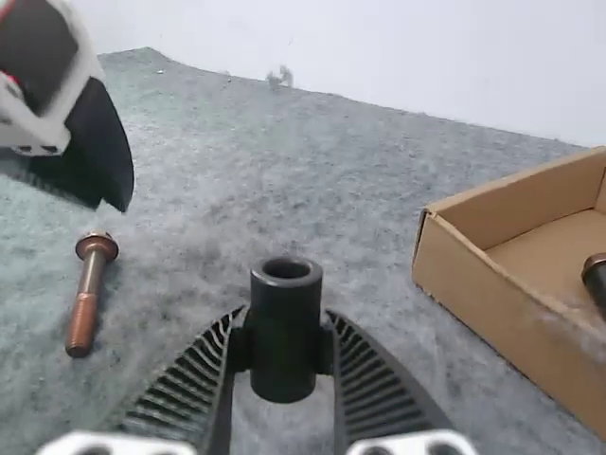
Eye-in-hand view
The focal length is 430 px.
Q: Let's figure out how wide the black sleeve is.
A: The physical width of the black sleeve comes out to 2.0 cm.
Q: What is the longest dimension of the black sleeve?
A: A ruler laid along the black sleeve would read about 4.0 cm.
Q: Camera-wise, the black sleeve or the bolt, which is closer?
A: Of the black sleeve and the bolt, nearest the camera position is the black sleeve.
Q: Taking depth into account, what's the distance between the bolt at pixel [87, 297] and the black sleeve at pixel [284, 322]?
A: Straight-line distance, the bolt to the black sleeve: 12.4 cm.
